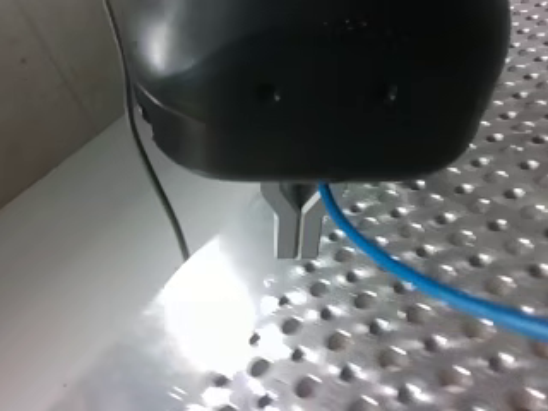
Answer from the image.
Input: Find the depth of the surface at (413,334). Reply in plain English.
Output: By my estimate, the surface at (413,334) is 0.17 meters from the camera.
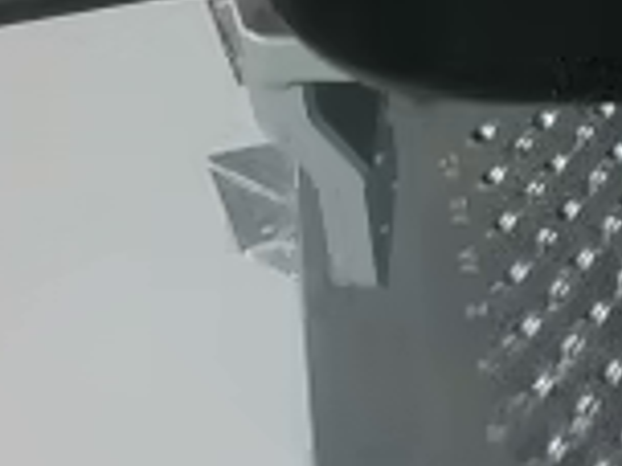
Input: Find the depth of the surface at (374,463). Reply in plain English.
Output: By my estimate, the surface at (374,463) is 0.33 meters from the camera.
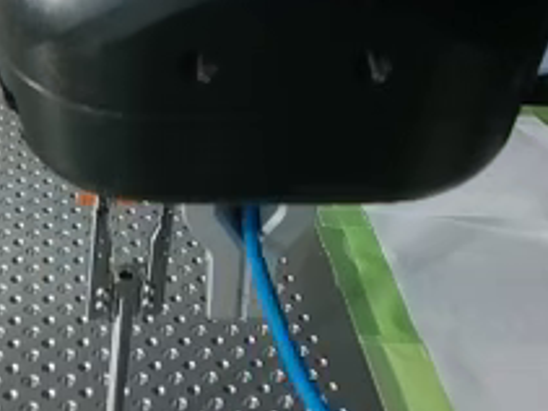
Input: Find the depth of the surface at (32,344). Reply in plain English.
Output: By my estimate, the surface at (32,344) is 0.44 meters from the camera.
